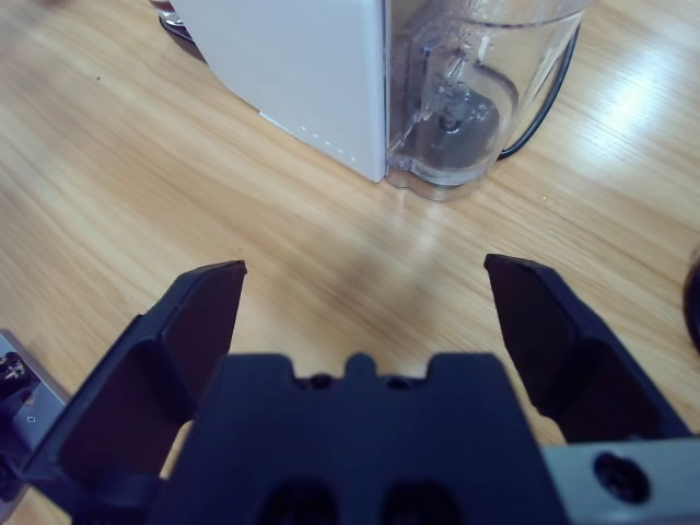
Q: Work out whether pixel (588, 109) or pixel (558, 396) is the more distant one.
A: pixel (588, 109)
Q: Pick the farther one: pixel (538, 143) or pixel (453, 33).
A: pixel (538, 143)
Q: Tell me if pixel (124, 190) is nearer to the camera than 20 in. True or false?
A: true
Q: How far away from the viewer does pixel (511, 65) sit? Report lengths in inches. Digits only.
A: 5.1
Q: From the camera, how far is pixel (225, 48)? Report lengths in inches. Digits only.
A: 8.8
